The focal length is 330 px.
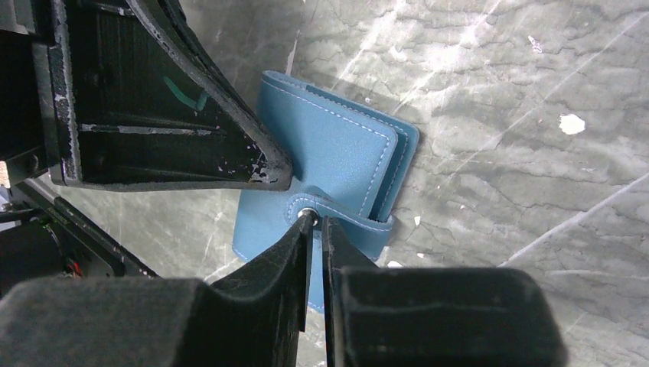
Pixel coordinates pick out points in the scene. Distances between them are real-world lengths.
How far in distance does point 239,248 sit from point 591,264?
16.4 centimetres

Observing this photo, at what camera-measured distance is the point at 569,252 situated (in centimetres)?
12.5

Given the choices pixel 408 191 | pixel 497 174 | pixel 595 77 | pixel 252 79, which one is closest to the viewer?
pixel 595 77

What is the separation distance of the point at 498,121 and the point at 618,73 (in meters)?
0.036

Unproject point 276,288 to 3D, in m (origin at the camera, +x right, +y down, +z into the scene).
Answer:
(-0.011, 0.022, 0.069)

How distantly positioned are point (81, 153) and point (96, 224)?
256 millimetres

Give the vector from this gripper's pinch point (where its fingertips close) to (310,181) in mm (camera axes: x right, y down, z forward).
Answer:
(-4, -19, 3)

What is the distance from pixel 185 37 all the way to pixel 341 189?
0.089 metres

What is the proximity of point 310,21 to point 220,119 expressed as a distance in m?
0.061

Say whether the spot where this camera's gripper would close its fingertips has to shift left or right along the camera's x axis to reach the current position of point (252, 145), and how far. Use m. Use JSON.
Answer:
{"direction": "left", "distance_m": 0.027}

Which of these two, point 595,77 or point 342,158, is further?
point 342,158

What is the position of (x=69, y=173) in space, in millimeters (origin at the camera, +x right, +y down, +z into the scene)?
(-92, -3, 115)

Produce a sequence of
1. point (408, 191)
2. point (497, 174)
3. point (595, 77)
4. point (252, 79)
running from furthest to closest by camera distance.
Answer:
1. point (252, 79)
2. point (408, 191)
3. point (497, 174)
4. point (595, 77)

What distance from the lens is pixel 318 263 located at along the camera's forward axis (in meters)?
0.163

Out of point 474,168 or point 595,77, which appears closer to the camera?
point 595,77

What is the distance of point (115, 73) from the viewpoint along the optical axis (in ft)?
0.377

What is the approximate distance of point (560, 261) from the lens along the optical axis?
0.417ft

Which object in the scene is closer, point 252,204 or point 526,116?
point 526,116

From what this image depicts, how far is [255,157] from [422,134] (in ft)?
0.232

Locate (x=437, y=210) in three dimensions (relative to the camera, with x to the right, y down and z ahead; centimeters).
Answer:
(4.7, 1.3, 14.5)

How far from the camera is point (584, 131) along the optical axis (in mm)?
112

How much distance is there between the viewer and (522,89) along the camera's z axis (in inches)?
4.60

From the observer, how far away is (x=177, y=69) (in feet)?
0.391

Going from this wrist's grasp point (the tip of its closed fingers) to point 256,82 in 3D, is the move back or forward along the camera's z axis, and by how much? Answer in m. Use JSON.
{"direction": "forward", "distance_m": 0.024}

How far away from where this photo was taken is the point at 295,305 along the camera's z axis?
0.287 feet

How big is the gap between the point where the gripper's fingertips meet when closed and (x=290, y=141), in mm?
40

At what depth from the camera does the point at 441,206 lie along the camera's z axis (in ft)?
0.472
